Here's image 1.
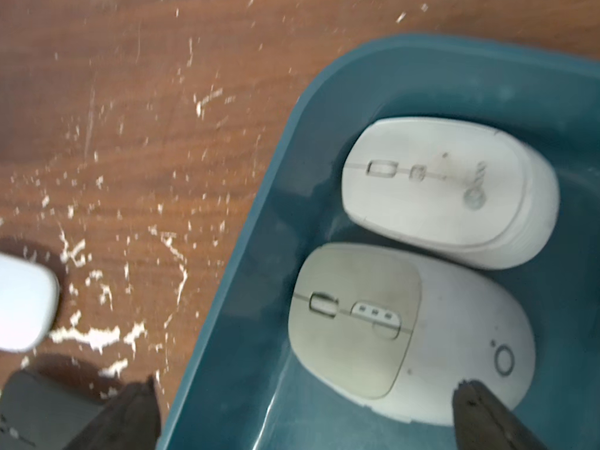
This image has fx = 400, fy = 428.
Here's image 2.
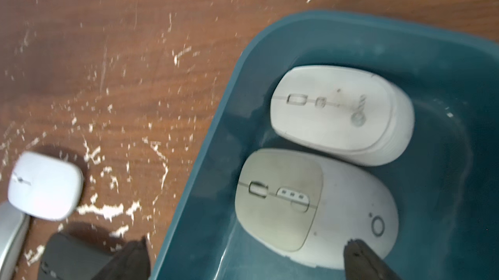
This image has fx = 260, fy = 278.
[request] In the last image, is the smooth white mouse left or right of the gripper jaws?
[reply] Left.
